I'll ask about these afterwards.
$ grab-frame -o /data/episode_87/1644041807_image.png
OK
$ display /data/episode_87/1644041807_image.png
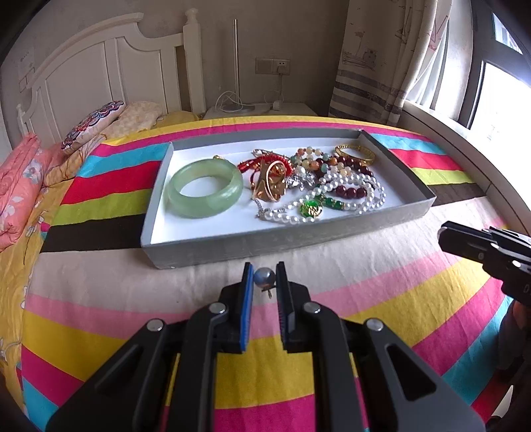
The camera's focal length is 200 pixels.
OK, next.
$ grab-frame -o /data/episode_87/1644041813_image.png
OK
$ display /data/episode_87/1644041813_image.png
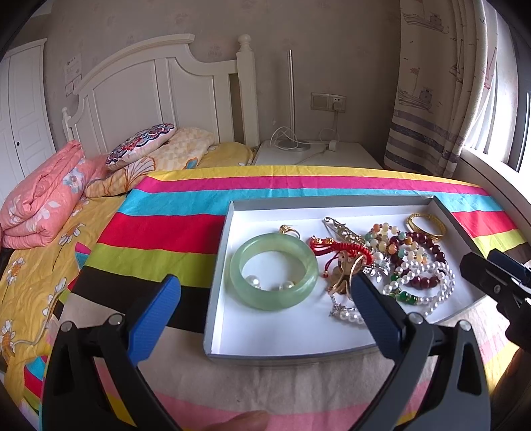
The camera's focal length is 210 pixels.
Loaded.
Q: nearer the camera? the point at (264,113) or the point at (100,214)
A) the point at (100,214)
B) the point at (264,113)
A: A
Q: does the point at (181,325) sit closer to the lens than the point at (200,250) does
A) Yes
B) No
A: A
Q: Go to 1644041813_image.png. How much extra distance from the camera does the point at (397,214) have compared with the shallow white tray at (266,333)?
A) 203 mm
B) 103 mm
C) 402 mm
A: B
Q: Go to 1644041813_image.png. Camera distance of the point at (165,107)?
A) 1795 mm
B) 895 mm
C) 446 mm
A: B
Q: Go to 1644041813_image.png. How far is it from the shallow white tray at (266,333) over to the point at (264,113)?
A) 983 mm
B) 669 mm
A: A
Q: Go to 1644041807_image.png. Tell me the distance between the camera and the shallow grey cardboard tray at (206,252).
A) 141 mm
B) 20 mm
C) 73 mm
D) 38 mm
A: A
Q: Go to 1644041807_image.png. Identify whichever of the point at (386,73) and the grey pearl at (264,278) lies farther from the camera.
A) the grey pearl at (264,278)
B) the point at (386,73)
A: B
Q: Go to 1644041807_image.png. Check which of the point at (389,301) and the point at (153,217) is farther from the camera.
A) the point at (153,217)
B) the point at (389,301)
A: A
